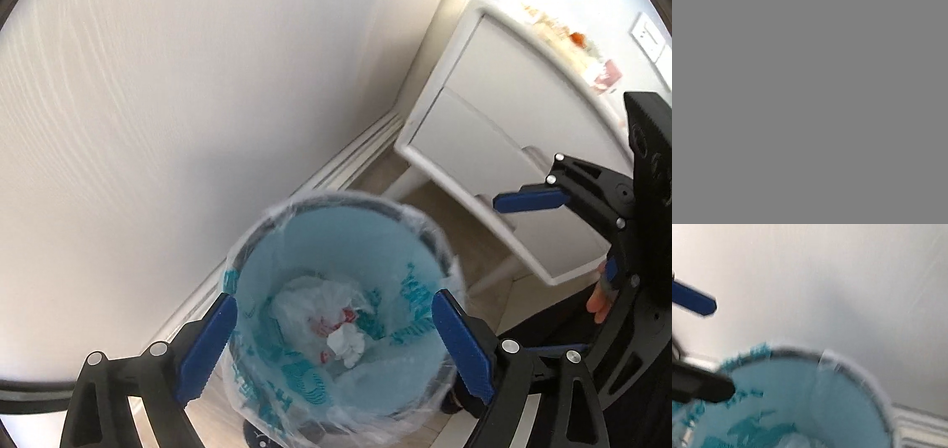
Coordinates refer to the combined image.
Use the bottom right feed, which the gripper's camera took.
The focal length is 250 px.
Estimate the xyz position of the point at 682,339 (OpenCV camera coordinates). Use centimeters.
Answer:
(-28.9, -0.4, 53.4)

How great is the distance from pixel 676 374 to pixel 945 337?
0.34 metres

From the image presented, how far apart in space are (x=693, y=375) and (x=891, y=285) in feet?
0.85

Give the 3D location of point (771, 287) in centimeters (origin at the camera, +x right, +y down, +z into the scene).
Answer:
(-5.5, -7.3, 36.6)

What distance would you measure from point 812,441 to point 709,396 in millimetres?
296

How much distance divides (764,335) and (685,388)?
13.50 inches

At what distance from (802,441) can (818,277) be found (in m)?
0.25

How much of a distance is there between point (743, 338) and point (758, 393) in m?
0.18

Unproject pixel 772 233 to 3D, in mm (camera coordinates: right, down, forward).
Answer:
(-44, -132, 301)

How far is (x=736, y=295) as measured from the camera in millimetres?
397

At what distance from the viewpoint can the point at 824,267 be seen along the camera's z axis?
318mm

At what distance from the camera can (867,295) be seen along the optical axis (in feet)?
1.08

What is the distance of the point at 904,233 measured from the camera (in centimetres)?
24.8

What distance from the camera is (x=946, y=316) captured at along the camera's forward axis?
0.992ft

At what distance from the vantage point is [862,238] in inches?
10.70

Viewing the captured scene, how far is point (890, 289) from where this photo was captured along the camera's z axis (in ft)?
1.01

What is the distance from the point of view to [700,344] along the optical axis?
525 mm

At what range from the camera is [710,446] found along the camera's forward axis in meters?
0.27
